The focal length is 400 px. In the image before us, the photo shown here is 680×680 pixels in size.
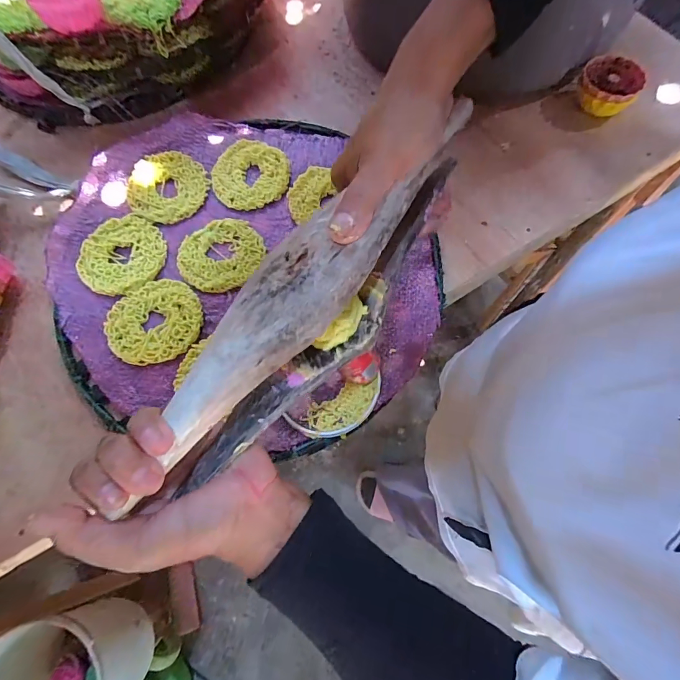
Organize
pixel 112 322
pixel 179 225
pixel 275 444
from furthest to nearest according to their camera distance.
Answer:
pixel 179 225, pixel 112 322, pixel 275 444

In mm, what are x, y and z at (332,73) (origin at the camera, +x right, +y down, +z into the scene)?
(-9, -325, 484)

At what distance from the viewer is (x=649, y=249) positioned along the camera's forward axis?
215 mm

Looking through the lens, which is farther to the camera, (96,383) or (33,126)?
(33,126)

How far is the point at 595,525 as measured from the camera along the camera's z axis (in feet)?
0.651

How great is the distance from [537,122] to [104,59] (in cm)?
46.9

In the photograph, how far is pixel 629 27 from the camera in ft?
1.470

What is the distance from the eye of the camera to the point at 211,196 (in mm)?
401

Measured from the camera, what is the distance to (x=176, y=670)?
980 millimetres

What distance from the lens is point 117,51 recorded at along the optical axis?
0.410 metres

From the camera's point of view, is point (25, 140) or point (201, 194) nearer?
point (201, 194)

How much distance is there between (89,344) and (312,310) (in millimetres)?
245

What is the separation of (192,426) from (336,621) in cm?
15.1

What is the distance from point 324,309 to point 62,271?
295 millimetres

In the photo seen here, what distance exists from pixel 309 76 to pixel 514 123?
0.250 meters

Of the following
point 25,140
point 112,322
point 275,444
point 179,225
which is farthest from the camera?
point 25,140

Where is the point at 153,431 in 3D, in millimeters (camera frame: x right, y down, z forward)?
(-95, 46, 202)

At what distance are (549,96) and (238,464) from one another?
19.96 inches

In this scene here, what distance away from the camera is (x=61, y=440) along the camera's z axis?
324mm

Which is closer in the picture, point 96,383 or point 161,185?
point 96,383

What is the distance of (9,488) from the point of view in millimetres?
310

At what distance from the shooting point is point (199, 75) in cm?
44.9

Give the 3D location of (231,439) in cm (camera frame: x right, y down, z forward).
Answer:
(-6.5, 5.9, 23.6)
